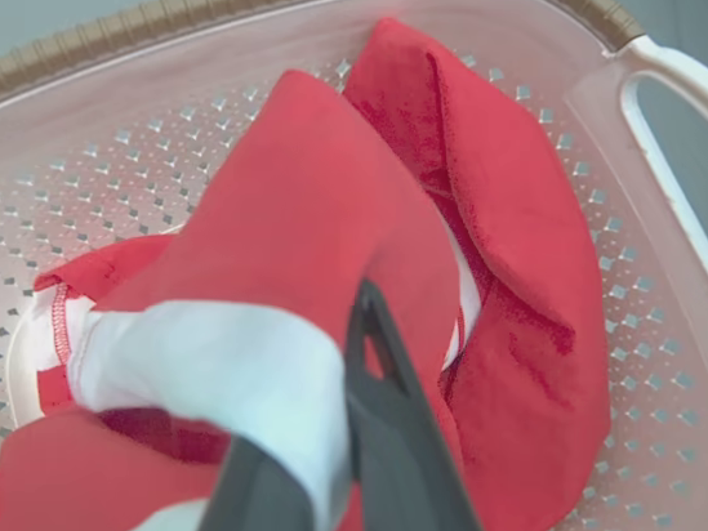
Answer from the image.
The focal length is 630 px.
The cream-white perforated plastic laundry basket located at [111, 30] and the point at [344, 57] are eighty-seven millimetres apart.
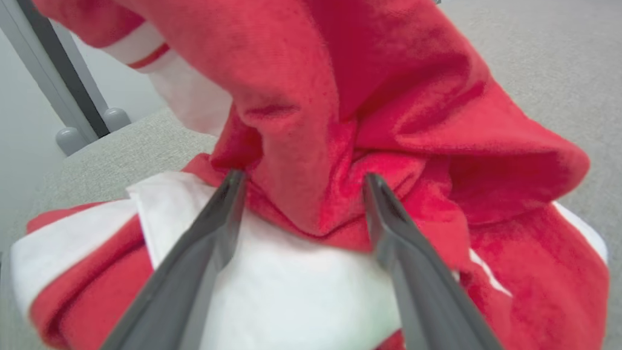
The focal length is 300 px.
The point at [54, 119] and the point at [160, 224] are five hundred thirty-nine millimetres apart.
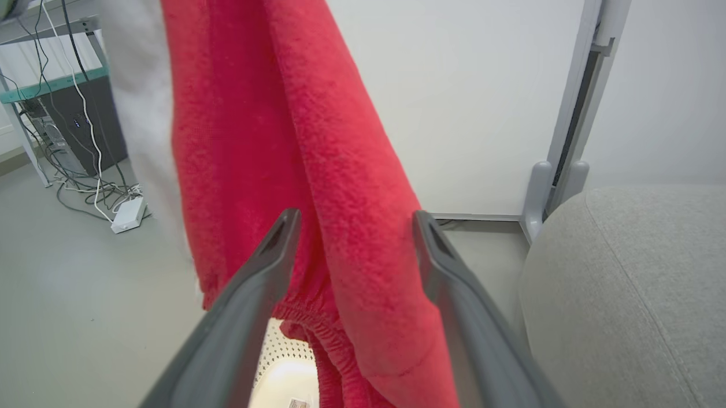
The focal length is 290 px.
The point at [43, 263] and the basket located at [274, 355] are one thousand thirty-seven millimetres apart.
